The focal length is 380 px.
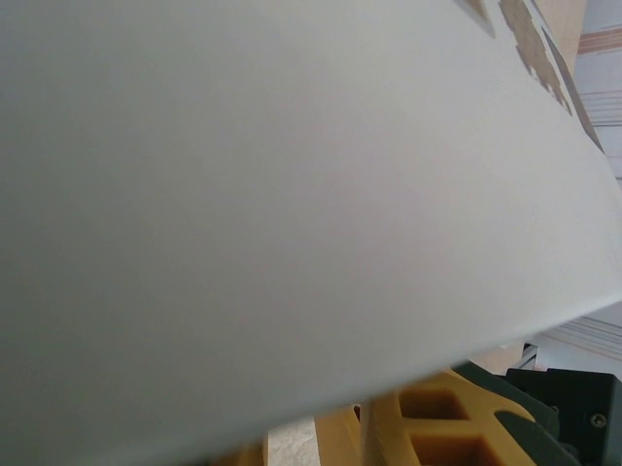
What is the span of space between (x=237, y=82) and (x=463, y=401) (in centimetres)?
6.3

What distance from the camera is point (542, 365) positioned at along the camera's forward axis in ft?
2.019

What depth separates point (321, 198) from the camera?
5.0 centimetres

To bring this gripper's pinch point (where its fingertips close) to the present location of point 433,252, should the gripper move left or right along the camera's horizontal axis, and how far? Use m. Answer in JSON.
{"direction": "right", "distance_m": 0.019}

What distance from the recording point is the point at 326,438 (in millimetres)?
115

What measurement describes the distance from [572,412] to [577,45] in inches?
21.66

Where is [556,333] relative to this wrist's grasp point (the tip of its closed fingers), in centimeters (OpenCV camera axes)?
(39.6, 13.0, 50.3)

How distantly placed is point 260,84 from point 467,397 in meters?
0.062

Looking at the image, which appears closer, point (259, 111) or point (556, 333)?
point (259, 111)

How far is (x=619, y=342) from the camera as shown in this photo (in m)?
0.539

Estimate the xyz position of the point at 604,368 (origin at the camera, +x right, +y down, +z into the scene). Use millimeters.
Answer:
(440, 204, 555)

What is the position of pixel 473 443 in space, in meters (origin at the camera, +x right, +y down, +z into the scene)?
(0.025, 0.032, 0.056)

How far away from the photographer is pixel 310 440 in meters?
0.267

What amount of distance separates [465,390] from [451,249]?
0.093 ft

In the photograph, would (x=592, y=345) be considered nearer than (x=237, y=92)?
No

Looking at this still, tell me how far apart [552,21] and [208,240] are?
53.8cm

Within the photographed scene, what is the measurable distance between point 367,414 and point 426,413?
1.6 cm

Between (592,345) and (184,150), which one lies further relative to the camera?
(592,345)

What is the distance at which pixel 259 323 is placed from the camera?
0.143 feet

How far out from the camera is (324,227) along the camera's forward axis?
4.9 cm

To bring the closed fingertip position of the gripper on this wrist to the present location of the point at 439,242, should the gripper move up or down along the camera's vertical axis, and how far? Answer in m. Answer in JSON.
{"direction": "up", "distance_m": 0.032}

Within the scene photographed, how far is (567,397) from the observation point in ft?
0.435

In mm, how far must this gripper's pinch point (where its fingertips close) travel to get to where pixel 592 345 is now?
650

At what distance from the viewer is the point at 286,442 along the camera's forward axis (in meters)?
0.251

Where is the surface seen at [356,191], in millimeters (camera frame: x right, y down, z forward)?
(7, -5, 53)
